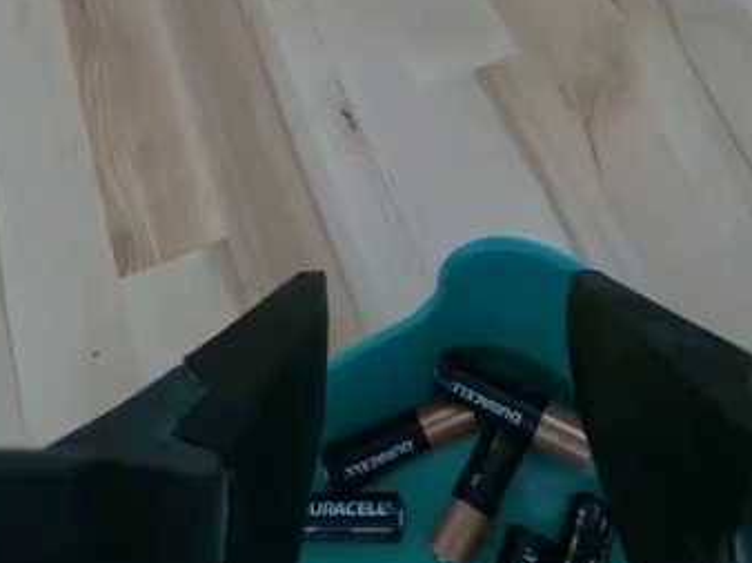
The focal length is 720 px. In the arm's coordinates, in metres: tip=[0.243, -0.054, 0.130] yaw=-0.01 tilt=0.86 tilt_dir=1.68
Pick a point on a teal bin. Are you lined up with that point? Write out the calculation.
Teal bin: pixel (499, 301)
Where the gripper would land, going straight down: (465, 433)
Error right in the image ≈ 0.012 m
Error up in the image ≈ 0.027 m
Image right, in the arm's axes = (cos(yaw), sin(yaw)) = (cos(-0.01), sin(-0.01)) = (1.000, -0.010)
Image up, in the arm's axes = (-sin(yaw), cos(yaw)) = (0.010, 1.000)
Move = error right * image right + error up * image up = 0.012 * (1.000, -0.010) + 0.027 * (0.010, 1.000) = (0.012, 0.027) m
New position = tip + move = (0.243, -0.054) + (0.012, 0.027) = (0.255, -0.027) m
Length of the move = sqrt(0.012^2 + 0.027^2) = 0.030 m
Lined up (within 0.02 m)? 0.030 >= 0.02, so no
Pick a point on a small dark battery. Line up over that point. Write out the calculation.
Small dark battery: pixel (350, 519)
Where the gripper would land, going straight down: (465, 433)
Error right in the image ≈ -0.036 m
Error up in the image ≈ -0.023 m
Image right, in the arm's axes = (cos(yaw), sin(yaw)) = (cos(-0.01), sin(-0.01)) = (1.000, -0.010)
Image up, in the arm's axes = (-sin(yaw), cos(yaw)) = (0.010, 1.000)
Move = error right * image right + error up * image up = -0.036 * (1.000, -0.010) + (-0.023) * (0.010, 1.000) = (-0.036, -0.023) m
New position = tip + move = (0.243, -0.054) + (-0.036, -0.023) = (0.207, -0.077) m
Length of the move = sqrt((-0.036)^2 + (-0.023)^2) = 0.043 m
Lined up before moving (within 0.02 m)? 0.043 >= 0.02, so no
